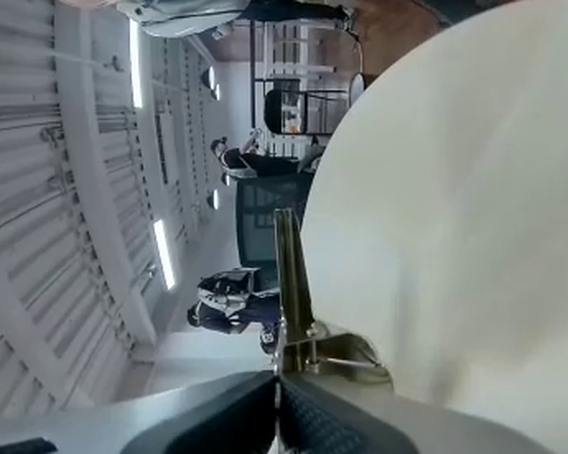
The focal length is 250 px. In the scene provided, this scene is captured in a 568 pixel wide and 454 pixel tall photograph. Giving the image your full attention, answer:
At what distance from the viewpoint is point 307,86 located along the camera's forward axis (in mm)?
2631

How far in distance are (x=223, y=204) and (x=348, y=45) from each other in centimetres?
355.3

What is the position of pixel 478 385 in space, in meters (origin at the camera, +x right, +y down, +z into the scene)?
(0.088, 0.070, 0.083)

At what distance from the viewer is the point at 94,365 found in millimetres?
2232

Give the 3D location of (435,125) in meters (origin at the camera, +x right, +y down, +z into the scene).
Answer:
(0.080, -0.054, 0.116)

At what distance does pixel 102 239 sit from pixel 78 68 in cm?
189.6

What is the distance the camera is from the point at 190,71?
3855mm

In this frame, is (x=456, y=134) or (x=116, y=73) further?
(x=116, y=73)

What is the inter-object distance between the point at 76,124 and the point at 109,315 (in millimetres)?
2343

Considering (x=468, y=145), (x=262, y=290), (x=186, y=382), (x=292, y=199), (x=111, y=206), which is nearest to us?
(x=468, y=145)

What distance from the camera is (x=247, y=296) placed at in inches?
69.19

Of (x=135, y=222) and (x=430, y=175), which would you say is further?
(x=135, y=222)

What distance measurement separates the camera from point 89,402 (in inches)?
66.86

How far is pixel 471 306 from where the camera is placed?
0.094 m

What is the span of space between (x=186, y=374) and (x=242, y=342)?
0.966m

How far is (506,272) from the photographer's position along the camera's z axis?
78mm

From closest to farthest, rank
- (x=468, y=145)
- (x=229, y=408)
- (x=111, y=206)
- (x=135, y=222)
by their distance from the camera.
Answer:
(x=229, y=408) < (x=468, y=145) < (x=111, y=206) < (x=135, y=222)

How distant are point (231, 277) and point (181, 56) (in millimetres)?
4133

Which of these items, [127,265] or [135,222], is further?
[135,222]

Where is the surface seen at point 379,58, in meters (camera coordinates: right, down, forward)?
(0.632, -1.119, 1.428)

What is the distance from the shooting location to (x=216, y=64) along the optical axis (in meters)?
3.814

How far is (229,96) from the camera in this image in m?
4.082

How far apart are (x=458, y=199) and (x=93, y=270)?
3.406 m
